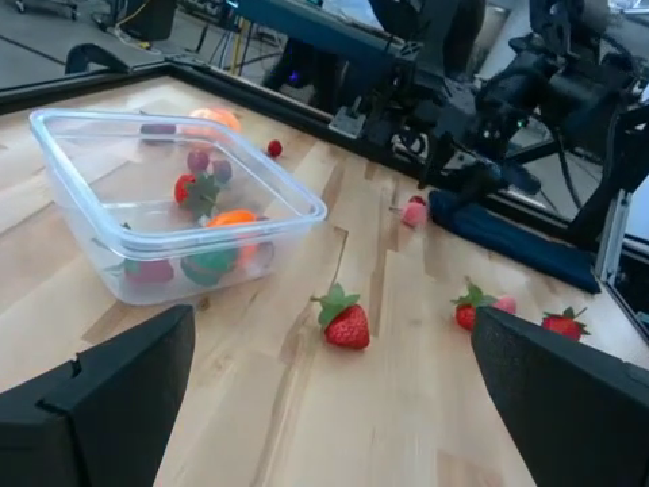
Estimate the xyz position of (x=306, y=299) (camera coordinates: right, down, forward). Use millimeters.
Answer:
(-17, 50, 387)

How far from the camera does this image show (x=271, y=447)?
0.254 meters

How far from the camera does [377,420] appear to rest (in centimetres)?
30.4

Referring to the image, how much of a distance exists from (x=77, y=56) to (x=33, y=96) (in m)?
0.152

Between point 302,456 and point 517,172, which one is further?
point 517,172

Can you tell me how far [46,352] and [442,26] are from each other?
25.30 inches

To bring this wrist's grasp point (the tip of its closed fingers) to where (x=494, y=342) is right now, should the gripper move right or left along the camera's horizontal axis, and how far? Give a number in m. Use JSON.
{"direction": "right", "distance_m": 0.035}

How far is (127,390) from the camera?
70 mm

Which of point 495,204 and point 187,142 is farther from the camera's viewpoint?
point 495,204

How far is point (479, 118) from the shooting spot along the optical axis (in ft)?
1.772

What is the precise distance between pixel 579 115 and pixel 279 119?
1.632ft

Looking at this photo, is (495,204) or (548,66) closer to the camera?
(548,66)

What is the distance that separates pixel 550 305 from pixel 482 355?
535 mm

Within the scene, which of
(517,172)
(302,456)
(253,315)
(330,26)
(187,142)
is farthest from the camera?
(330,26)

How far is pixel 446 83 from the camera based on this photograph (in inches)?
24.90

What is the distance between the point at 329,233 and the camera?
1.676 ft

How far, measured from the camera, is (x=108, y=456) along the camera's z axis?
6.5 cm

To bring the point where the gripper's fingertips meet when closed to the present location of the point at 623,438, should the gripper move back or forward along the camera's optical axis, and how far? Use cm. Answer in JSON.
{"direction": "back", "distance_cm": 4.3}

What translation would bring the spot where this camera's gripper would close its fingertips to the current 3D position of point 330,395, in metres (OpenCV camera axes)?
(0.001, 0.086, 0.196)

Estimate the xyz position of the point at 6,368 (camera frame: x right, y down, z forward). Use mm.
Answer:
(-179, 70, 231)

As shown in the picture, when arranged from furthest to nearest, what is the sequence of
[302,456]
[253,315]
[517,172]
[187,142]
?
[517,172]
[187,142]
[253,315]
[302,456]

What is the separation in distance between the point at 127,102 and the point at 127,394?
67.5 centimetres

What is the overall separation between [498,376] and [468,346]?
0.345 meters

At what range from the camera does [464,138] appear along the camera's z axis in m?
0.539

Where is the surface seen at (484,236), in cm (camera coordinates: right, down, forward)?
(23.5, -1.1, 66.2)

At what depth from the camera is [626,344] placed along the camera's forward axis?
55.5 centimetres

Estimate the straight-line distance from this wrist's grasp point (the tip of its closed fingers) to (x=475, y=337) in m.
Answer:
0.034
